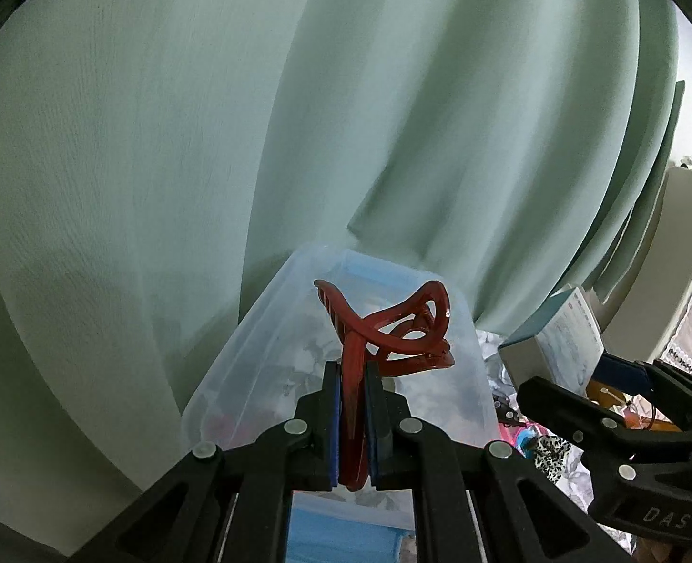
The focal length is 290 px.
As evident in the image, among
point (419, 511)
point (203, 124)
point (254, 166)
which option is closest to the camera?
point (419, 511)

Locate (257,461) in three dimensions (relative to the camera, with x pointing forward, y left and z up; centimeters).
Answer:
(5.9, 2.2, -4.3)

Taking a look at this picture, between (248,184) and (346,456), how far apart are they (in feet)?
1.051

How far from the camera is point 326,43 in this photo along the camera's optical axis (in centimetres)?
24.4

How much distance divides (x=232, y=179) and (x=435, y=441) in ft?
1.061

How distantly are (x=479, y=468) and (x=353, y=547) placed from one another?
24.7 centimetres

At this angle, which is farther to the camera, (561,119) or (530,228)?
(530,228)

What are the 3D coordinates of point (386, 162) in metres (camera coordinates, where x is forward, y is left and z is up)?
(0.421, -0.062, 0.181)

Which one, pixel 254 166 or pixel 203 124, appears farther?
pixel 254 166

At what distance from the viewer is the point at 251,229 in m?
0.382

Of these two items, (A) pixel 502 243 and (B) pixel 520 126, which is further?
(A) pixel 502 243

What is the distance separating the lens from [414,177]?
1.383ft

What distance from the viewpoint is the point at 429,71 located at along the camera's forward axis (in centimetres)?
31.8

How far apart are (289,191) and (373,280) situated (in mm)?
176

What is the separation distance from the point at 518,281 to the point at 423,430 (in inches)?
19.89

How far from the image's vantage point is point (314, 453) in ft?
0.223

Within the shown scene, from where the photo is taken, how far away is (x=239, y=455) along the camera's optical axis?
0.066m

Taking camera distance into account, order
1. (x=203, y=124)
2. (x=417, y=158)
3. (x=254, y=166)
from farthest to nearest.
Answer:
(x=417, y=158), (x=254, y=166), (x=203, y=124)

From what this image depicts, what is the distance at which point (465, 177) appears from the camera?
1.311ft

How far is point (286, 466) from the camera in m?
0.060

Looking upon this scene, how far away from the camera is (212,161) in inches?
10.70

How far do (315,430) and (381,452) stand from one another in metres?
0.020

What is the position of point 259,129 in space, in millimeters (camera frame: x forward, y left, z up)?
(286, 95, 170)
